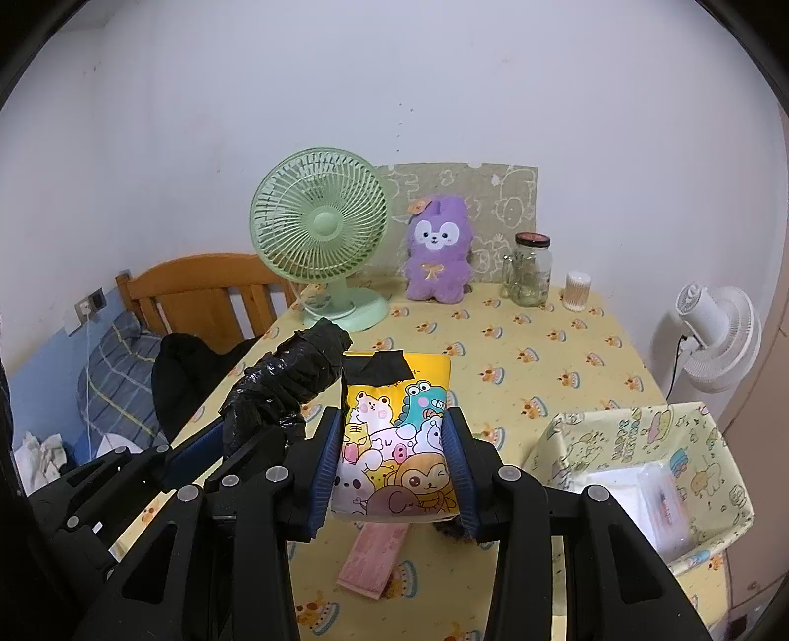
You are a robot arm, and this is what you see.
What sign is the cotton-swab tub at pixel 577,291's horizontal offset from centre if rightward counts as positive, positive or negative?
Positive
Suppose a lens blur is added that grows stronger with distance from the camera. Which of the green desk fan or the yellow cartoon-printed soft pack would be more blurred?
The green desk fan
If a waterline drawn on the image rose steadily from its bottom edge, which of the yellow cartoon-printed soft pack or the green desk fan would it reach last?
The green desk fan
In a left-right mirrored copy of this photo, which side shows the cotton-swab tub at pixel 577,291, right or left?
Left
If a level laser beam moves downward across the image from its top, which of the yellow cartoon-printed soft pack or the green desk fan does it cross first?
The green desk fan
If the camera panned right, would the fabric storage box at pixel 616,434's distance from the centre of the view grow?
No
